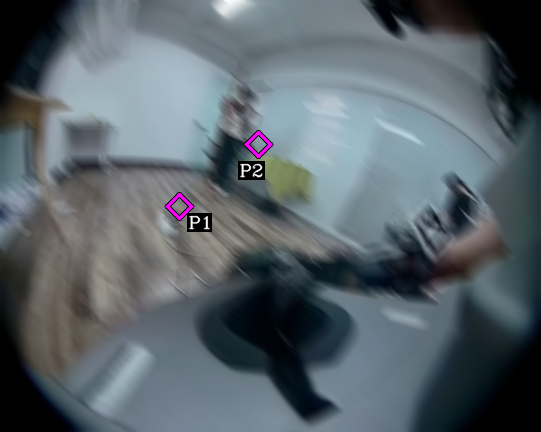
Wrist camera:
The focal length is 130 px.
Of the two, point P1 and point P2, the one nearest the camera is point P1.
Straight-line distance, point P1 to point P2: 2.06 m.
